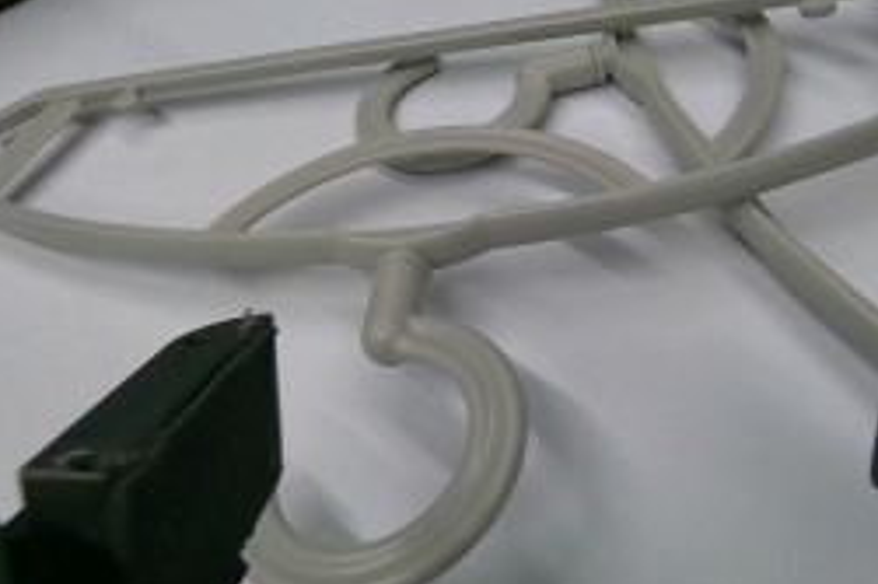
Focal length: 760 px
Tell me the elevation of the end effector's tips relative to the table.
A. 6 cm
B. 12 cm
A
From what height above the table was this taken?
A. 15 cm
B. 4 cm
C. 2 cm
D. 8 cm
A
